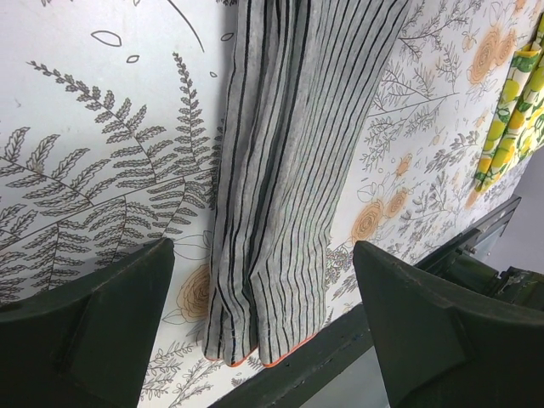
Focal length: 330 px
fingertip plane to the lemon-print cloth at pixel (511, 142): 0.211 m
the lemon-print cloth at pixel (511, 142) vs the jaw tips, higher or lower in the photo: higher
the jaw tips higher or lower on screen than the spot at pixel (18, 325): higher
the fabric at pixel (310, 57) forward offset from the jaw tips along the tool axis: 0.042 m
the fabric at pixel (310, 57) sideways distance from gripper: 0.018 m right
